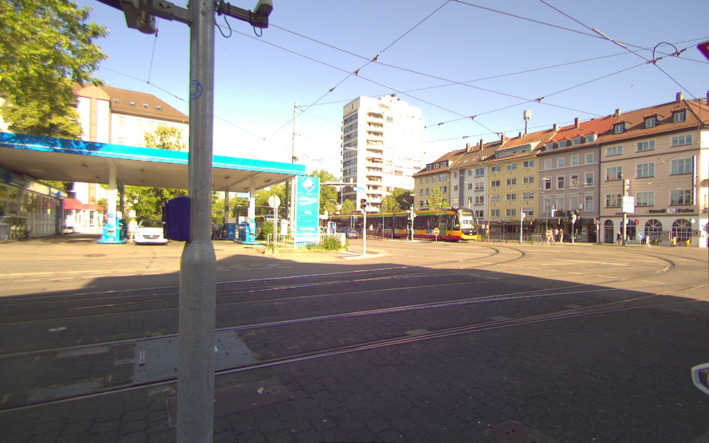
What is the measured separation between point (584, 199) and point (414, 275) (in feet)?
192

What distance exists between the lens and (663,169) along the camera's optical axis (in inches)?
1887

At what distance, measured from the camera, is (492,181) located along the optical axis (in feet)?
234

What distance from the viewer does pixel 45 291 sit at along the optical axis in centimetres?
692

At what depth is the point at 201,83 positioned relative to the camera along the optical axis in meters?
1.64

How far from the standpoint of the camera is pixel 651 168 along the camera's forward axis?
49.0 m

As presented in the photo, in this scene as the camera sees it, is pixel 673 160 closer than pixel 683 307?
No

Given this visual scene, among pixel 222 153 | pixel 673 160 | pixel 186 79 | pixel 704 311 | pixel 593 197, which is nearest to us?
pixel 186 79

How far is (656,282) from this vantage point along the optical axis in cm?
938

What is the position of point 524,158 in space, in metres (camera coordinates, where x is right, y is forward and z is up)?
(30.24, 65.69, 11.43)

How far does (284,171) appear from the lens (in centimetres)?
2462

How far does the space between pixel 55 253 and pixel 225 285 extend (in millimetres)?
11552

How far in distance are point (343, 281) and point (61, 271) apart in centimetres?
899

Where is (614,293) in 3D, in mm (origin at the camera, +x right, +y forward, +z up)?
(5504, 7782, -1419)

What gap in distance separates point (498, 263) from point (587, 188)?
52.9 m

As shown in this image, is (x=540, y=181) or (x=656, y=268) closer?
(x=656, y=268)

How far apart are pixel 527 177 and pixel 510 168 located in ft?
11.9

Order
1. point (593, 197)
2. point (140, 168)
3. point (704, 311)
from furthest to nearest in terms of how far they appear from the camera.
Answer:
point (593, 197) > point (140, 168) > point (704, 311)

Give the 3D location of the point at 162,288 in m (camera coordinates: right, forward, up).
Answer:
(-3.97, 7.40, -1.26)

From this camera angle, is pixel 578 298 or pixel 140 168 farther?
pixel 140 168

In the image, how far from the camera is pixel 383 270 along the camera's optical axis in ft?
35.3

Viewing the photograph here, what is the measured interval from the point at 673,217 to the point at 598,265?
1963 inches

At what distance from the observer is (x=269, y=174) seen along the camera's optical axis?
2621 centimetres
